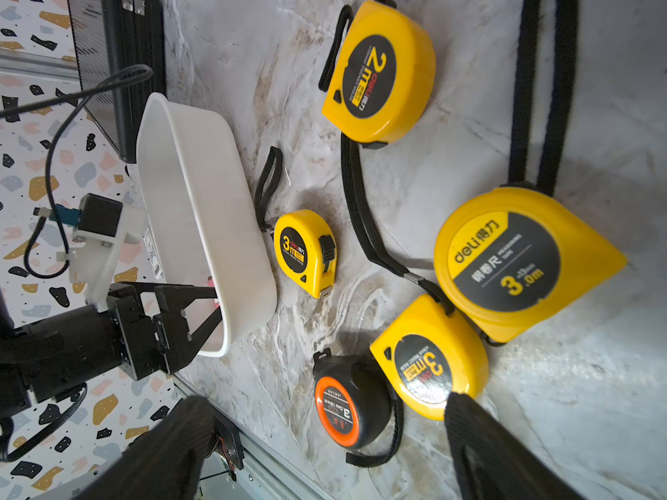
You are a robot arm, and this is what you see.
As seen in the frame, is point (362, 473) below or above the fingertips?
In the frame, point (362, 473) is below the fingertips.
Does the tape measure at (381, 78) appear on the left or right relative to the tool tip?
My answer: right.
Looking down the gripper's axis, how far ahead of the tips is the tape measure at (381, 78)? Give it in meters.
0.095 metres forward.
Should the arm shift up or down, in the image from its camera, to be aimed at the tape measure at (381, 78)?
Move the hand up.
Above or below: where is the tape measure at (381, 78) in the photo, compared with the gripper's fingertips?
The tape measure at (381, 78) appears above the gripper's fingertips in the photo.
